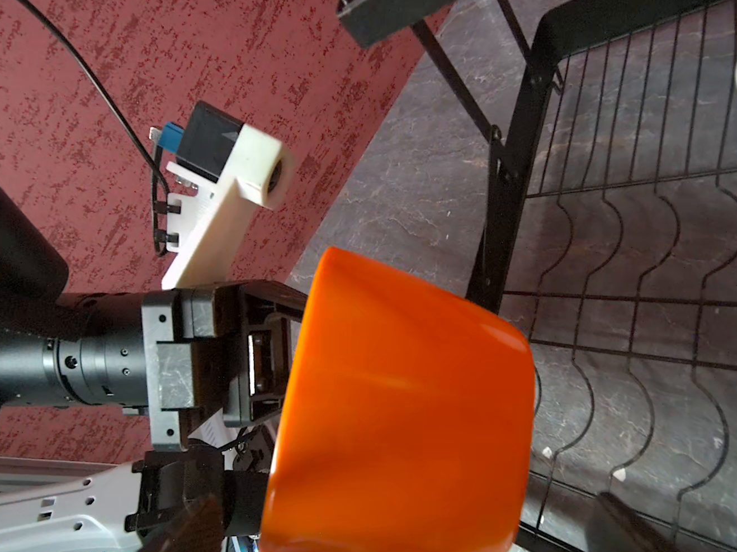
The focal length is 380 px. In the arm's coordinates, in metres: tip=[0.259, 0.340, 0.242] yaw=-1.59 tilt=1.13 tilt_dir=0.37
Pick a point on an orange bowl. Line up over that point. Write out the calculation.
Orange bowl: at (399, 468)
Spot straight below the gripper: (416, 520)
Gap right in the picture: about 0.000 m
Gap up in the picture: about 0.012 m
Picture right, in the arm's axes = (cos(yaw), sin(yaw)) = (cos(-1.59), sin(-1.59)) = (-0.019, -1.000)
Picture up, in the arm's axes = (-sin(yaw), cos(yaw)) = (1.000, -0.019)
Move = gap right * picture right + gap up * picture up = 0.000 * (-0.019, -1.000) + 0.012 * (1.000, -0.019) = (0.012, 0.000) m
New position = tip + move = (0.259, 0.340) + (0.012, 0.000) = (0.271, 0.340) m
Distance to move = sqrt(0.012^2 + 0.000^2) = 0.012 m
Already lined up (within 0.02 m)? 0.012 < 0.02, so yes
